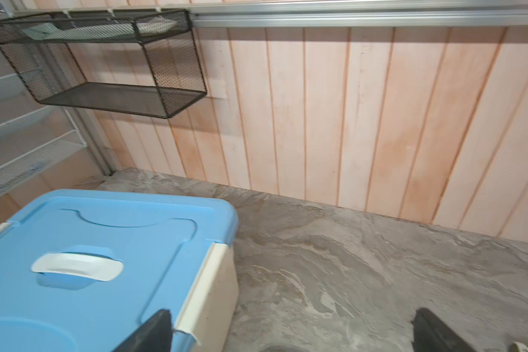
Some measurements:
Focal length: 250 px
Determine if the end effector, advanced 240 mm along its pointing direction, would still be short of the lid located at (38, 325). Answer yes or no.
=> No
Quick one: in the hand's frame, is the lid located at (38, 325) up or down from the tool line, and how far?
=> Down: 140 mm
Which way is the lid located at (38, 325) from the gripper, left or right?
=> Left
